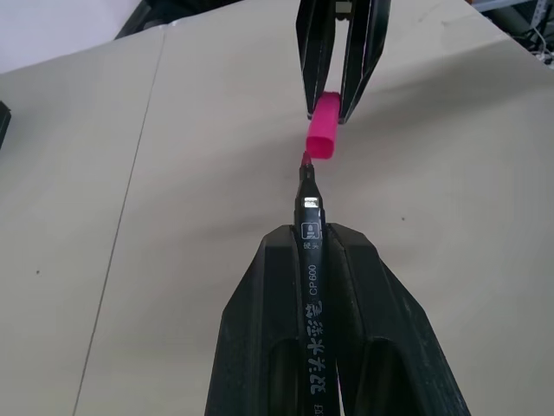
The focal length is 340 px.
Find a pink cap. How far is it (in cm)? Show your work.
Pixel: (322, 132)
Opposite edges: (310, 123), (337, 127)
Apparent size = √((337 − 310)² + (127 − 123)²) = 27 px
True size ≈ 1.0 cm
Depth = focal length × true size / apparent size = 340 × 1.0 / 27 = 12.6 cm
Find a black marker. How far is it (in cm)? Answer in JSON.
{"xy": [318, 387], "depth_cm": 6.8}
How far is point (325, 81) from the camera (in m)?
0.15
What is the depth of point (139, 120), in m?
0.40
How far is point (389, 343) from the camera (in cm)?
5.8
